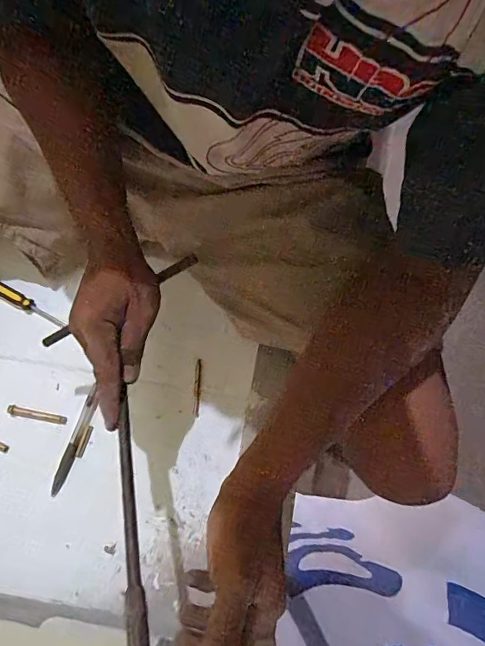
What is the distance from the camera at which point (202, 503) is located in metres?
0.51

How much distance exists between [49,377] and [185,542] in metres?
0.26

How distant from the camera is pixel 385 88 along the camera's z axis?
276 mm

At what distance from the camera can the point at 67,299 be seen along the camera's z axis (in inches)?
23.46

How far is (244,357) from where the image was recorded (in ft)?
1.85

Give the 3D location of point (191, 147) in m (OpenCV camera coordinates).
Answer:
(-0.044, -0.153, 0.388)

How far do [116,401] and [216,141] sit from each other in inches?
9.17

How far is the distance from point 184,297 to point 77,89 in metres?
0.26

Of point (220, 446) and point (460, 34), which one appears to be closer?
point (460, 34)

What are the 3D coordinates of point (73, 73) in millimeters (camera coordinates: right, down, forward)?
(-144, -213, 379)

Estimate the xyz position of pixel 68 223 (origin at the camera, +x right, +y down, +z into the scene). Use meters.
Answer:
(-0.213, -0.123, 0.546)

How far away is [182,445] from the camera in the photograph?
53.3cm

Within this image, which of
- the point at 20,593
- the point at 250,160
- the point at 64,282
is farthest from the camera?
the point at 64,282

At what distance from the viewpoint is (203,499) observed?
0.51 metres

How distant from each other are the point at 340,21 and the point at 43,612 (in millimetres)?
596

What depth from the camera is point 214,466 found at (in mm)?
526

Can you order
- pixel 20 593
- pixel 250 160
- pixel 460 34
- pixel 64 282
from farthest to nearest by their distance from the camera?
pixel 64 282, pixel 20 593, pixel 250 160, pixel 460 34

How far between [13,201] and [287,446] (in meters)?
0.41

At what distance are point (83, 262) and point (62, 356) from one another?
122 millimetres

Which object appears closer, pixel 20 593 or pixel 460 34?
pixel 460 34

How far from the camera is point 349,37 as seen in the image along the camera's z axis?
25.5 centimetres

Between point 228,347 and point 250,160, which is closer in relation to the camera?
point 250,160

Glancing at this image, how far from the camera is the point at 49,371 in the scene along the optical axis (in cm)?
56.3
